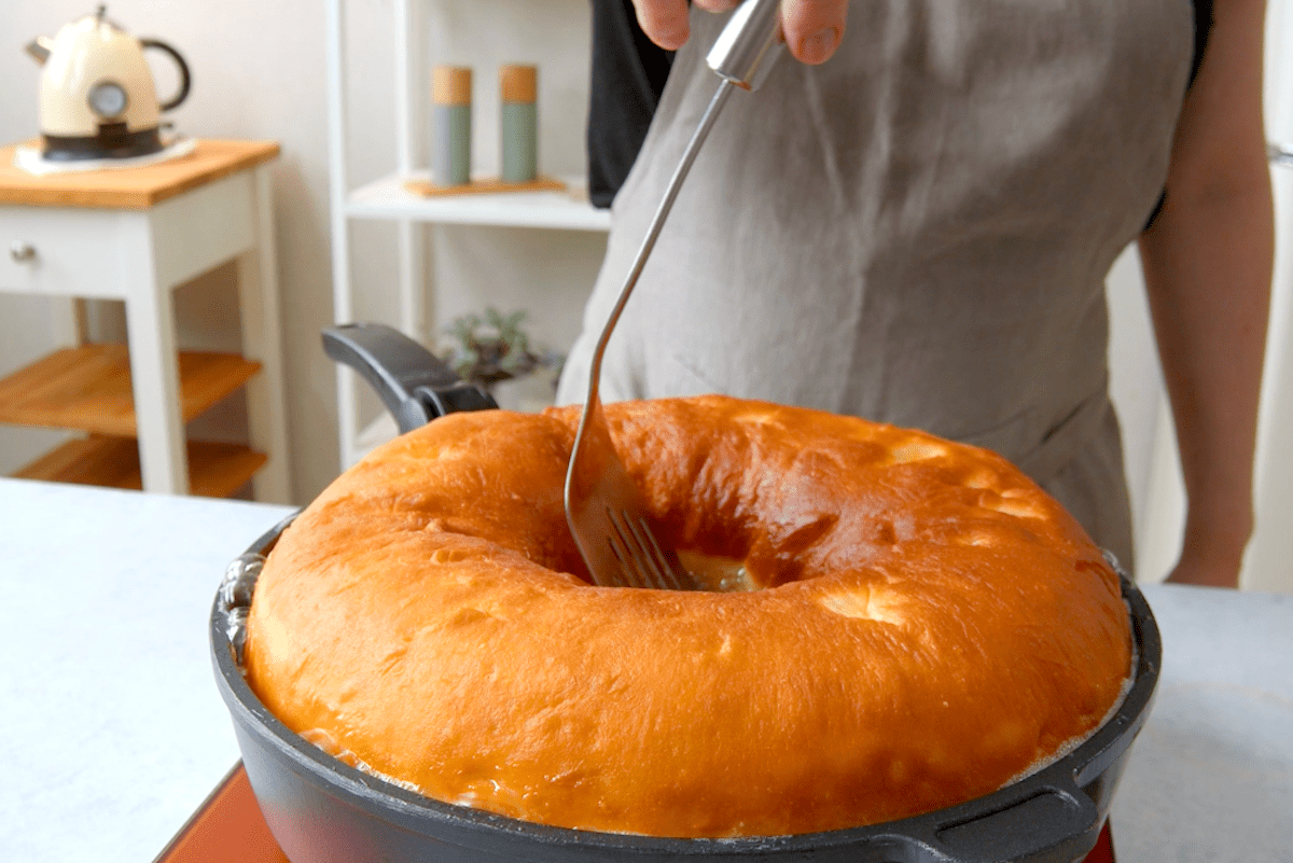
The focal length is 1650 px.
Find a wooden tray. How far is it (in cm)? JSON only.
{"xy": [484, 186], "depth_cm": 229.4}
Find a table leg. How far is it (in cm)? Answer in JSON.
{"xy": [264, 350], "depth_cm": 254.3}
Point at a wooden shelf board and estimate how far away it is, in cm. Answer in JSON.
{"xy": [477, 207], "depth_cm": 222.7}
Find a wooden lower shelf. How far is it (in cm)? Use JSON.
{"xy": [125, 464], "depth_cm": 251.8}
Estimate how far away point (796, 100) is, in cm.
144.7
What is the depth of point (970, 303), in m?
1.463
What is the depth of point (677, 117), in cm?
146.5
